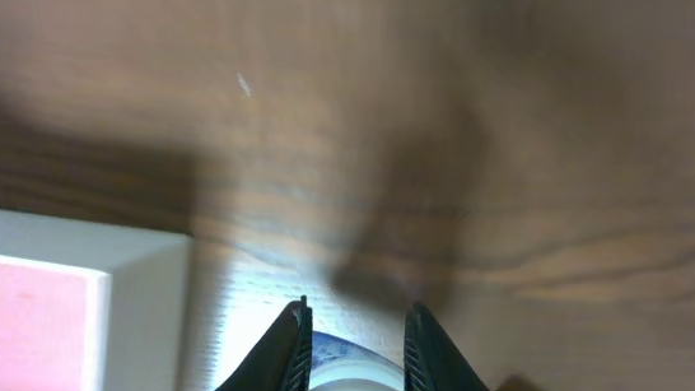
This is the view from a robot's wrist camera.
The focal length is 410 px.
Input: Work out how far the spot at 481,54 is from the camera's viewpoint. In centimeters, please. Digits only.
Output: 25.3
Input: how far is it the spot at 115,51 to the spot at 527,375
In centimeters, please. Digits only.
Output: 33.8
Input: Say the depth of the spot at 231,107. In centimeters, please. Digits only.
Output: 26.3
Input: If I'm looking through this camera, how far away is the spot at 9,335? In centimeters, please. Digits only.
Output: 27.9
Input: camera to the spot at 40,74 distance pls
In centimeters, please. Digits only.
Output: 26.8
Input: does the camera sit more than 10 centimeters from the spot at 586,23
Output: Yep.
